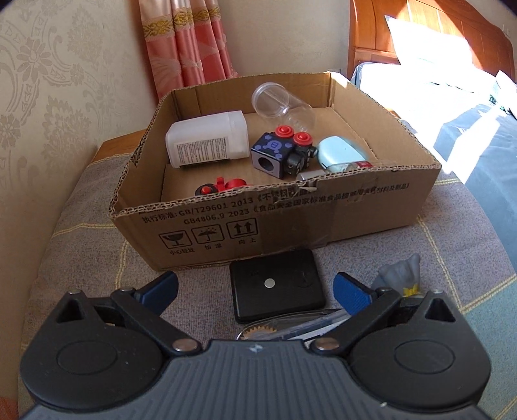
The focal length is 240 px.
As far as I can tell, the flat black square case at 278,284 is 17 centimeters from the camera.
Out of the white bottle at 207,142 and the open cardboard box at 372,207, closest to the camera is the open cardboard box.
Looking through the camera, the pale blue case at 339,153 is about 22 centimeters away.
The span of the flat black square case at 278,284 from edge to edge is 7 centimeters.
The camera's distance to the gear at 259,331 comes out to 15 centimeters.
